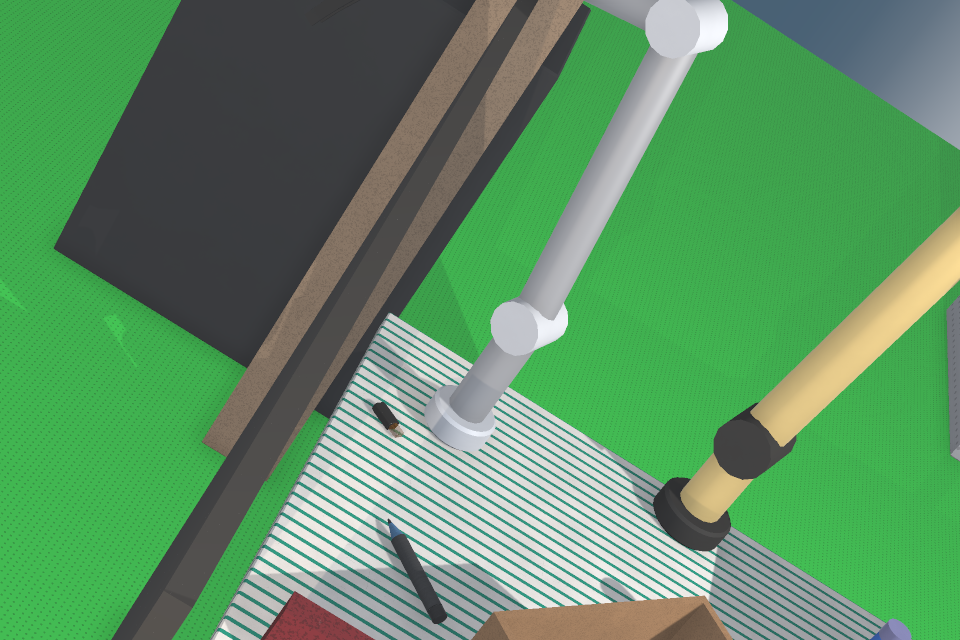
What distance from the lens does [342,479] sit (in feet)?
6.596

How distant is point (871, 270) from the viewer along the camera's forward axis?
5.018 m

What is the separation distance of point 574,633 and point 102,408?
4.513 ft

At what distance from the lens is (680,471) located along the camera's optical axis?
373.6 centimetres

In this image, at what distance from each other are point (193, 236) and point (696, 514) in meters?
1.224

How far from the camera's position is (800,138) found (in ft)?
17.975

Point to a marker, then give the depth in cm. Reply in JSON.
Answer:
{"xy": [417, 575], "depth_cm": 193.2}

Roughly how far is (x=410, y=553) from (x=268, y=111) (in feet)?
4.007

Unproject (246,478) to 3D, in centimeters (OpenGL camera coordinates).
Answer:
(-15.3, -10.4, -117.6)

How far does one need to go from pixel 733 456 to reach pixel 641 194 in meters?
2.470

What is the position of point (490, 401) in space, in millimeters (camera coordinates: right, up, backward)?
(13, -97, -2140)

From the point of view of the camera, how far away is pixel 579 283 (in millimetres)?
4102

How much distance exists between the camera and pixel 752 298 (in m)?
4.503

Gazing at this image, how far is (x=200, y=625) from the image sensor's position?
2.718m

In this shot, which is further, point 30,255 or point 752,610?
point 30,255

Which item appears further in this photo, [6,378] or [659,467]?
[659,467]

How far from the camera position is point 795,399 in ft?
7.045

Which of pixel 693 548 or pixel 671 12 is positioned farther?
pixel 693 548
